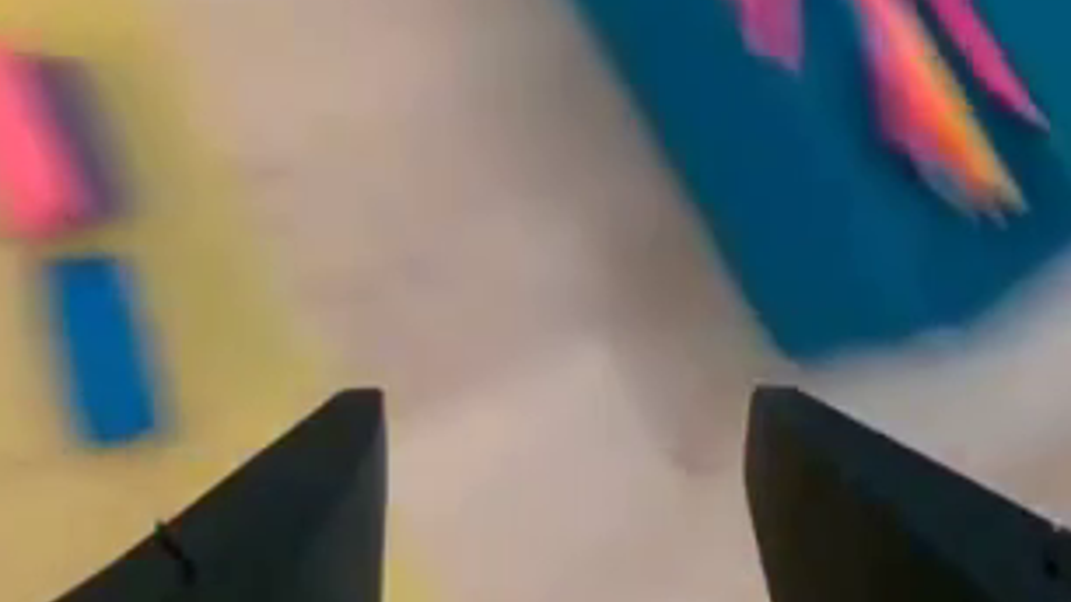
The purple eraser at pixel (68, 92) would fall on which page of a book spread, right or left, if the image is printed mirrored?
Answer:
right
If this image were displayed mirrored, would the purple eraser at pixel (68, 92) show up on the left or right half?
Answer:
right
